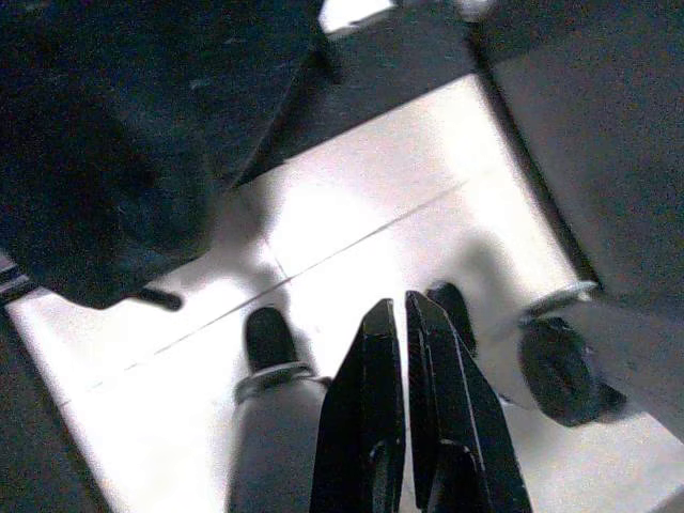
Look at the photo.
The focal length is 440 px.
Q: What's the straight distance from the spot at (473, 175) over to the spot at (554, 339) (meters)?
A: 0.415 m
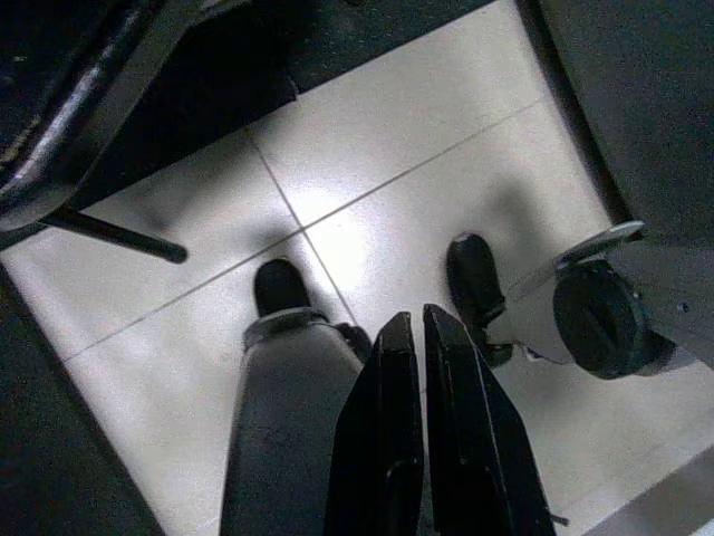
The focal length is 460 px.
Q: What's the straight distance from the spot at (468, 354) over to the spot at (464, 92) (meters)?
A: 0.622 m
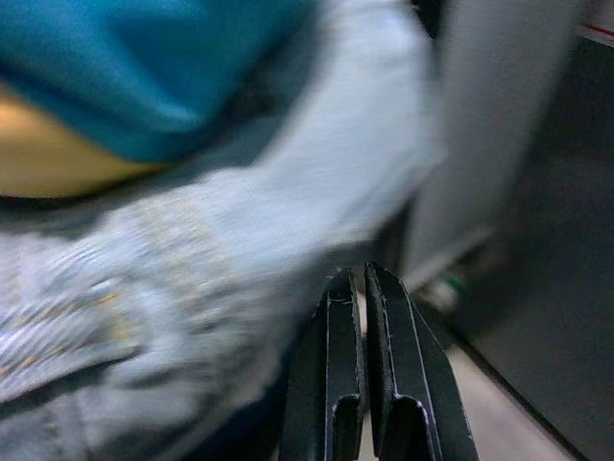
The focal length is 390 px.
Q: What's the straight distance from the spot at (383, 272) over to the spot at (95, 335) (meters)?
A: 0.070 m
